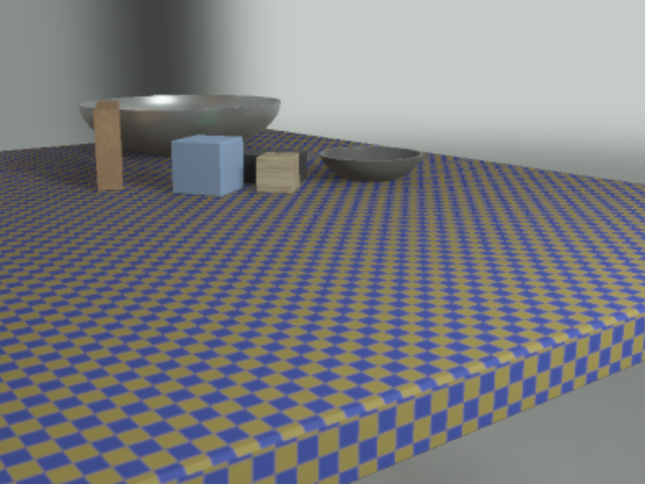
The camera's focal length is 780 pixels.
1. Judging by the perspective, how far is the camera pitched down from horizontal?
15°
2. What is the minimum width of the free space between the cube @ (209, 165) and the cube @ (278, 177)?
0.018 m
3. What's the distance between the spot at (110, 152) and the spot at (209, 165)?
0.098 m
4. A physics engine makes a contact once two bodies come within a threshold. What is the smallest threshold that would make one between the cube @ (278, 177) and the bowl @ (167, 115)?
0.141 m
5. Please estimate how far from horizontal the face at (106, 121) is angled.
90°
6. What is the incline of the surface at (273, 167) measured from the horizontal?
89°
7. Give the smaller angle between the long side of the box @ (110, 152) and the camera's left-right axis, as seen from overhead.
76°
